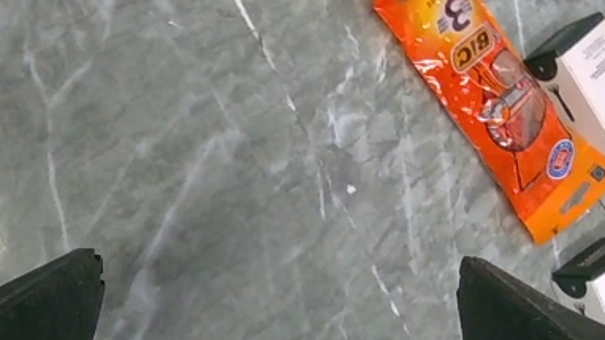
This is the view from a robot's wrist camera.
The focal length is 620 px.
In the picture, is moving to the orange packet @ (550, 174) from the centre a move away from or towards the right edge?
towards
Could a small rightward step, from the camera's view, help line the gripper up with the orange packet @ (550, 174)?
yes
